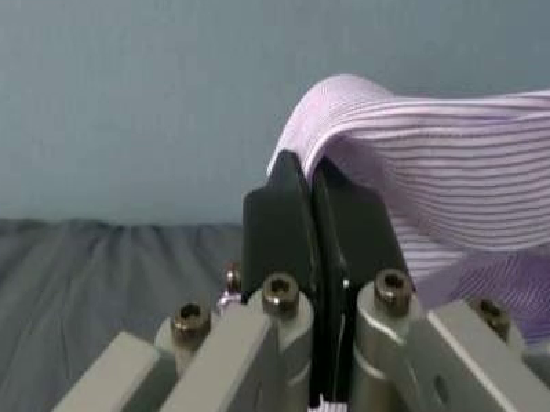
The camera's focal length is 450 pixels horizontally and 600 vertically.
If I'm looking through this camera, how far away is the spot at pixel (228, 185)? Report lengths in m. 0.560
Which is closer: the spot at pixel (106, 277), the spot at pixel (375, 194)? spot at pixel (375, 194)
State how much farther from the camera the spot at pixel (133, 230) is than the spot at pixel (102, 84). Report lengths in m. 0.109
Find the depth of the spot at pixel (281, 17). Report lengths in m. 0.418
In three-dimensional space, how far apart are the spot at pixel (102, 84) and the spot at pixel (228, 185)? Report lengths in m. 0.171
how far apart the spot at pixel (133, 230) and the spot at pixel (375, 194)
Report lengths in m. 0.529
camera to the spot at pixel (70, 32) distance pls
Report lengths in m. 0.462
